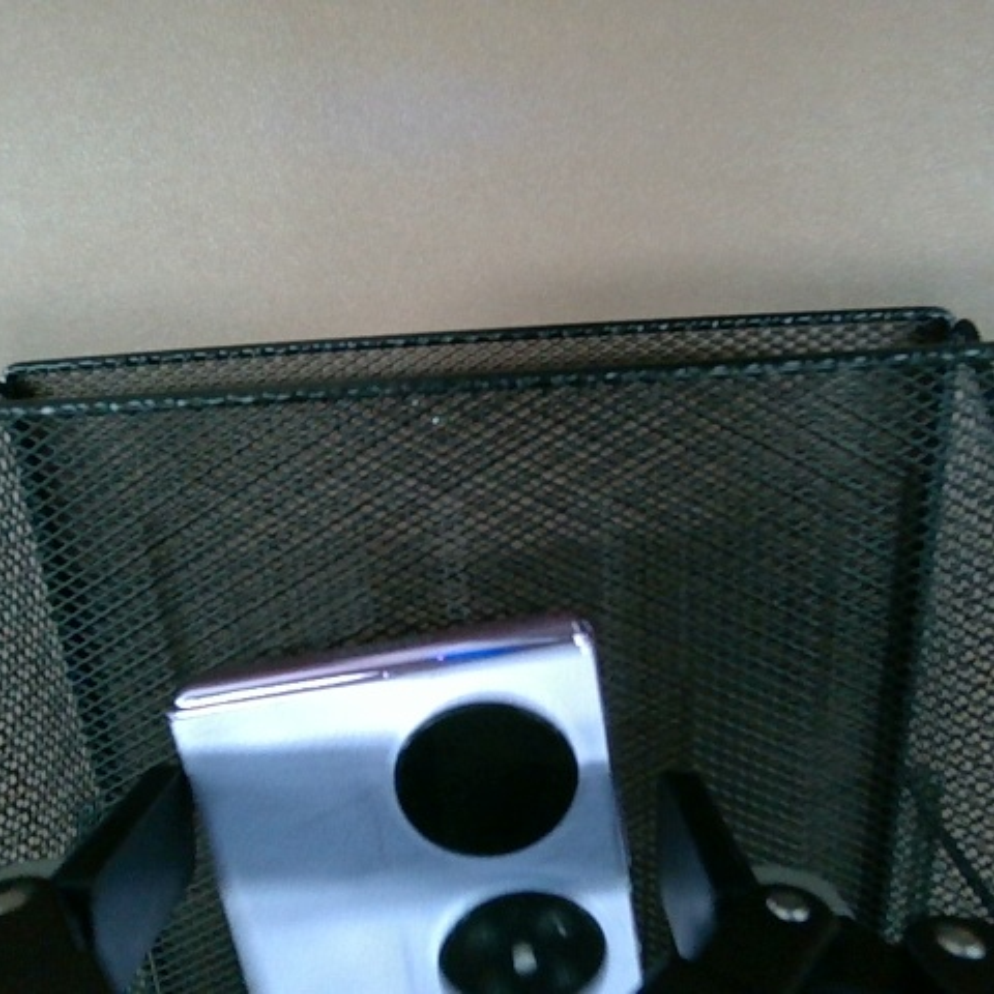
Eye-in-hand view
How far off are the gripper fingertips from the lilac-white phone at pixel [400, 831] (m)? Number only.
0.026
